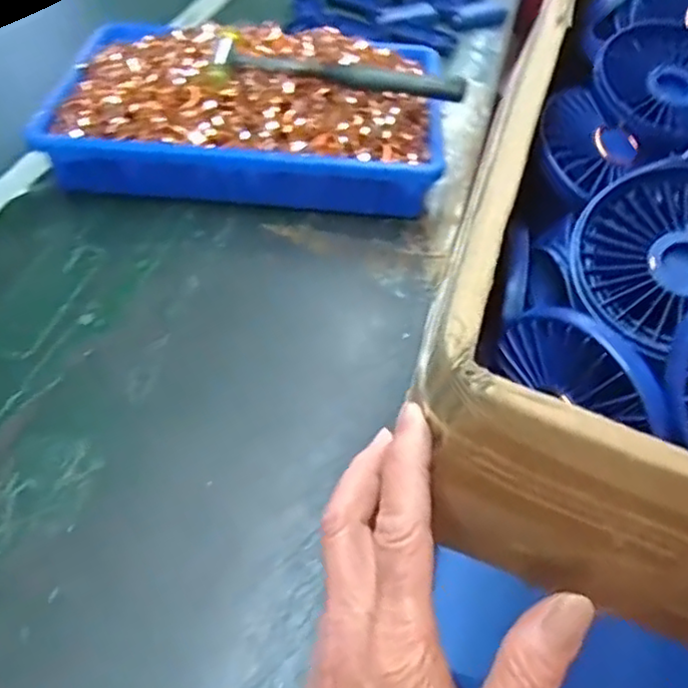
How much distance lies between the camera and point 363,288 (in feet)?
1.812

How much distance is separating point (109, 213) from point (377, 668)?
491 mm

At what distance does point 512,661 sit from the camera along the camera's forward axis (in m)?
0.229

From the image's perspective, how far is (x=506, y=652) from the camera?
232 mm

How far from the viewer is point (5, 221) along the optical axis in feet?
1.900

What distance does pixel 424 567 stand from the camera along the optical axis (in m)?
0.237

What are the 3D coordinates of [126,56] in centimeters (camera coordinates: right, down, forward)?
(-21.5, -28.5, 66.1)

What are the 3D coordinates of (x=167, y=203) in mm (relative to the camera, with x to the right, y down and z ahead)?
(-162, -130, 614)

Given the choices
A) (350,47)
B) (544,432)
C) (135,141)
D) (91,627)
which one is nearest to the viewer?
(544,432)

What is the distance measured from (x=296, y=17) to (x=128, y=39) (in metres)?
0.267

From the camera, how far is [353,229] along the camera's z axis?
0.603m

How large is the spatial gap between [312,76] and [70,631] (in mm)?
489

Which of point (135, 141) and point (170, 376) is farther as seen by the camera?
point (135, 141)

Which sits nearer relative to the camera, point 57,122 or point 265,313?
point 265,313

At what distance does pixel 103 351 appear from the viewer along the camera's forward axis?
48.8 cm

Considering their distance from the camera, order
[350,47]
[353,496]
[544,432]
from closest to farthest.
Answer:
1. [544,432]
2. [353,496]
3. [350,47]

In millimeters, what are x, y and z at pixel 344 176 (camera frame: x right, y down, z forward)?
(0, -147, 582)

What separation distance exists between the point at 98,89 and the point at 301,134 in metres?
0.198

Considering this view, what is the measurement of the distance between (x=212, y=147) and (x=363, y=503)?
408 mm

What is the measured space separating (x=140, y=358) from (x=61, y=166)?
0.224m

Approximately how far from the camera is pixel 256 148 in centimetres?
58.2

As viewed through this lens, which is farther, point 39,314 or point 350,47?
point 350,47

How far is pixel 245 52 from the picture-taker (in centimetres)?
63.8
